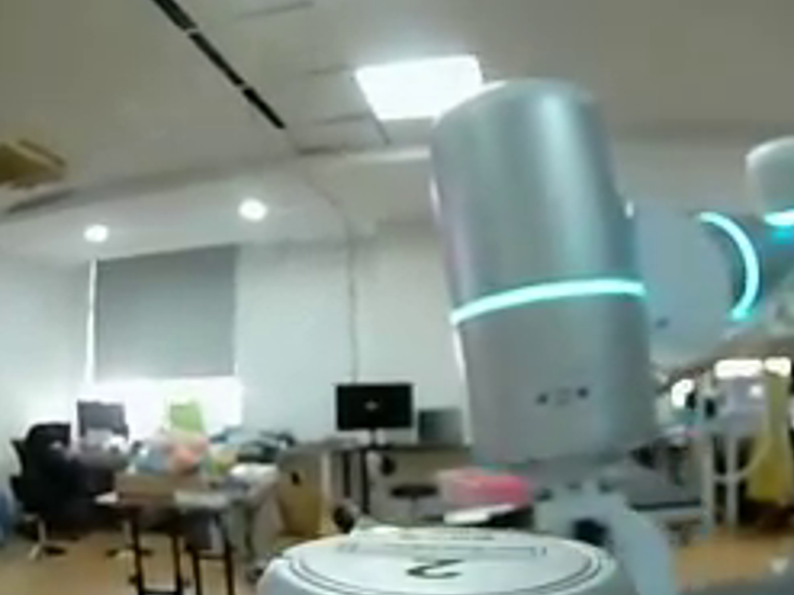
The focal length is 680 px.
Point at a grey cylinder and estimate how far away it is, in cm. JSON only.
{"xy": [541, 252], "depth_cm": 31.4}
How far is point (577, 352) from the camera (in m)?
0.312
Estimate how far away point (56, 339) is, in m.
5.321
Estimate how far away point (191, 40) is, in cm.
261.3
